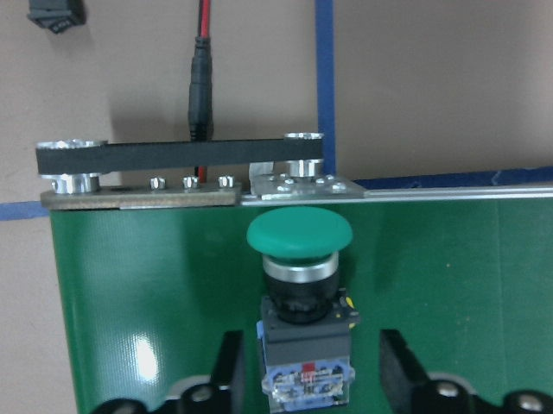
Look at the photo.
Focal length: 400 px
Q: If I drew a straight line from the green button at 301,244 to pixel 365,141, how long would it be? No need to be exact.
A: 0.11 metres
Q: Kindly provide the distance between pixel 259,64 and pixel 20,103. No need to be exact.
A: 0.13 metres
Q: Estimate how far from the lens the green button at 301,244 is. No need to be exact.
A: 0.15 metres
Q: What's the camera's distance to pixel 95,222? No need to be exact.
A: 0.16 metres
